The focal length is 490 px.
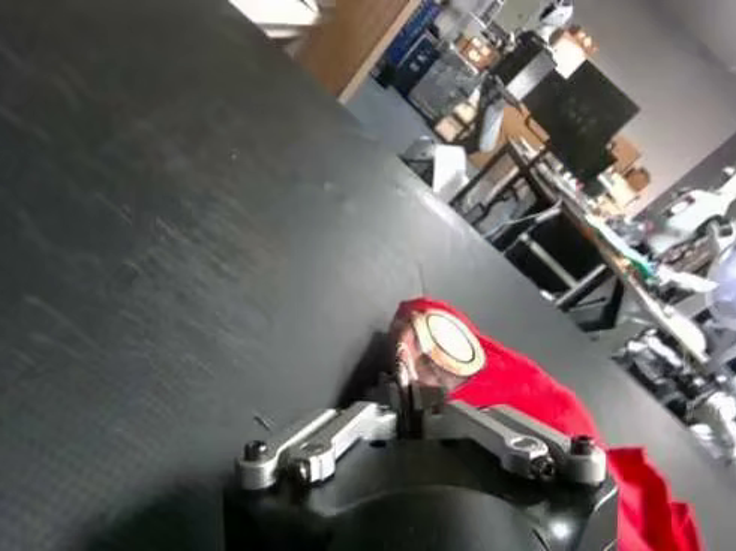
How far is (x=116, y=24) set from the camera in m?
0.316

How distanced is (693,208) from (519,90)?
1.144 m

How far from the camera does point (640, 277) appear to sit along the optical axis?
178.2 cm

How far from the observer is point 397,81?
6257 mm

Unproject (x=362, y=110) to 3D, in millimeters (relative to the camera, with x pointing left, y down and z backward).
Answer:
(50, -1431, -4268)

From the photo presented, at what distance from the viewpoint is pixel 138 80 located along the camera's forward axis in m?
0.289

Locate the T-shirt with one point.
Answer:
(534, 393)

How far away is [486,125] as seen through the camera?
3664 mm

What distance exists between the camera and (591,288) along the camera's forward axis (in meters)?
2.383

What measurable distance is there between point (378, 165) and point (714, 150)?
6978 mm

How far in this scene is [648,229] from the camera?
276.6cm

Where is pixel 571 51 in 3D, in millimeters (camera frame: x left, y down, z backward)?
(-2682, -2943, -6357)

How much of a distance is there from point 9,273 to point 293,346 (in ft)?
0.355

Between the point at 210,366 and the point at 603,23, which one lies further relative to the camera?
the point at 603,23

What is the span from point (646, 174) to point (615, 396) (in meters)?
6.851

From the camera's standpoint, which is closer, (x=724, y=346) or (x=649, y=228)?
(x=724, y=346)

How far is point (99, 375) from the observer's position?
0.499ft

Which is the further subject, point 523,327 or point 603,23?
point 603,23
